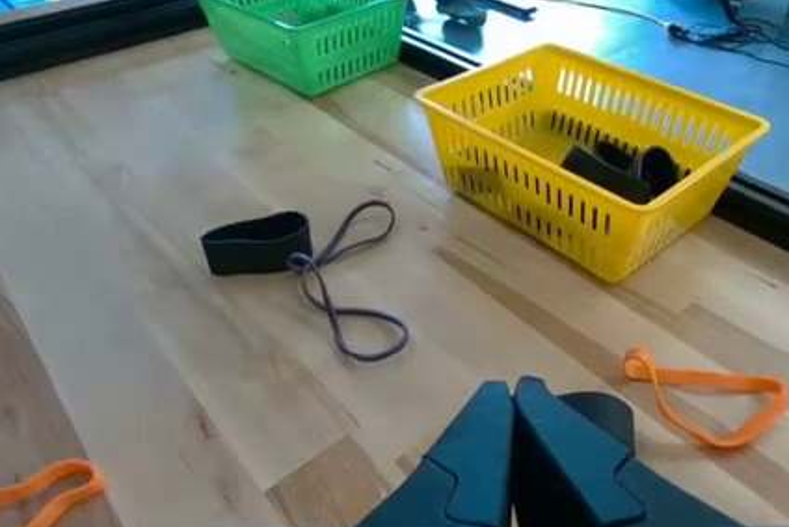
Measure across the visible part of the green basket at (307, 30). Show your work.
True size ~ 15.3 cm
Edges: (213, 31), (401, 31)
Apparent size = 401 - 213 = 188 px
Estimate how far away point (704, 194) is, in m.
0.30
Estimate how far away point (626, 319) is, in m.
0.28
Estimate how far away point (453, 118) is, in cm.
31.0
